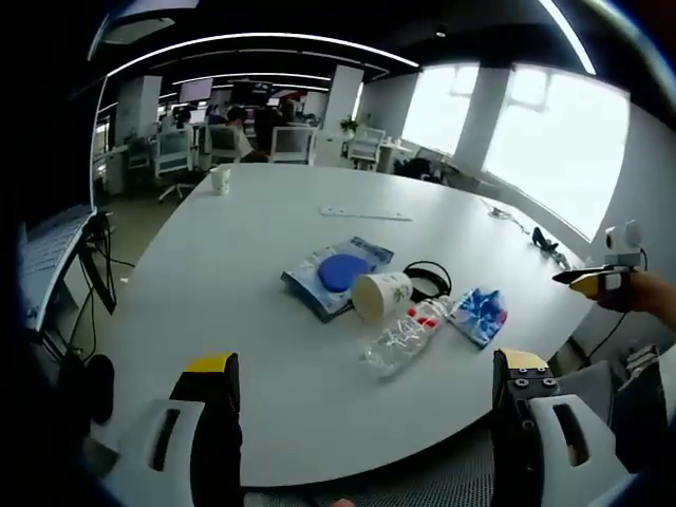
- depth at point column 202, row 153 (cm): 204.6
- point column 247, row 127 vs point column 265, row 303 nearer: point column 265, row 303
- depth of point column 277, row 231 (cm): 49.0
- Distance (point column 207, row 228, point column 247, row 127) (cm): 241.5
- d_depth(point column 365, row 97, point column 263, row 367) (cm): 525.5
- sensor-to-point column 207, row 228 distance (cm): 44.3
